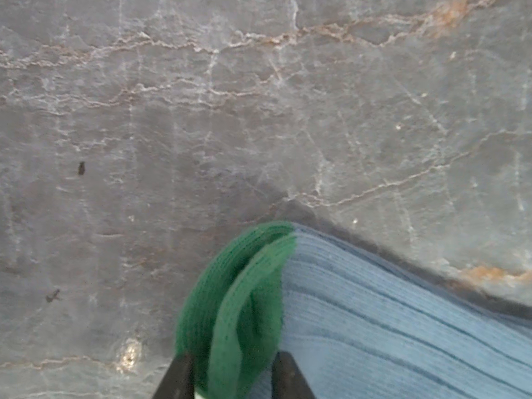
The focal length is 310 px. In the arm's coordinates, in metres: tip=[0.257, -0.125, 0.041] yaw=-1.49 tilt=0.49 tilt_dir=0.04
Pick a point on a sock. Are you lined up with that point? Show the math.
Sock: at (448, 387)
Where the gripper would land: (224, 331)
Gap right in the picture ≈ 0.088 m
Gap up in the picture ≈ -0.019 m
Picture right, in the arm's axes = (cos(yaw), sin(yaw)) = (cos(-1.49), sin(-1.49)) = (0.081, -0.997)
Picture up, in the arm's axes = (-sin(yaw), cos(yaw)) = (0.997, 0.081)
Move = gap right × picture right + gap up × picture up = 0.088 × (0.081, -0.997) + (-0.019) × (0.997, 0.081) = (-0.012, -0.089) m
Target = tip + move = (0.257, -0.125) + (-0.012, -0.089) = (0.245, -0.214) m
Distance to move = √((-0.012)² + (-0.089)²) = 0.090 m
Lined up (within 0.02 m)? 0.090 ≥ 0.02, so no
